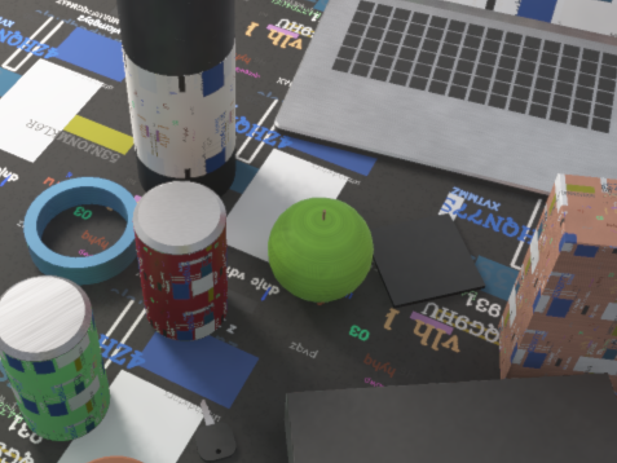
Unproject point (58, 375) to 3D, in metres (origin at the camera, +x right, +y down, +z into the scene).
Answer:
(-0.162, 0.094, 0.614)

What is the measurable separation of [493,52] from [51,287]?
0.529 meters

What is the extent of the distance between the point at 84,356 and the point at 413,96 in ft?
1.426

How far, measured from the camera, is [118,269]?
2.550 ft

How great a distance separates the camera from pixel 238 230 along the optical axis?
2.677 feet

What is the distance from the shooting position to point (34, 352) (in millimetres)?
593

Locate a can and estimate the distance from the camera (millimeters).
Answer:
[183,259], 657 millimeters

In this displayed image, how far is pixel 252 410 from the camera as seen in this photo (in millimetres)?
713

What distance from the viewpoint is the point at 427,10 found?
38.99 inches

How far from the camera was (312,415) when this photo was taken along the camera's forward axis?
666 mm

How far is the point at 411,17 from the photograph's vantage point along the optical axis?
98.3cm

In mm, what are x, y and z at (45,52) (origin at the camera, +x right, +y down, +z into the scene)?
(-263, -180, 941)

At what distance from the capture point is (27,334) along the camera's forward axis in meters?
0.601
